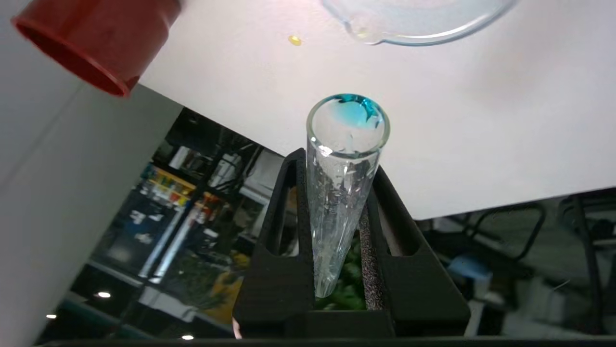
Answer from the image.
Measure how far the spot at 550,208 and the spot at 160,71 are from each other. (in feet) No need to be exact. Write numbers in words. Seven feet.
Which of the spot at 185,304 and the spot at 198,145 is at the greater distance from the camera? The spot at 185,304.
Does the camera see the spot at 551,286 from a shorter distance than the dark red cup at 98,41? No.
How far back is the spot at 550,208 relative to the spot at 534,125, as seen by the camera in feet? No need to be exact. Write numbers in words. Five feet.
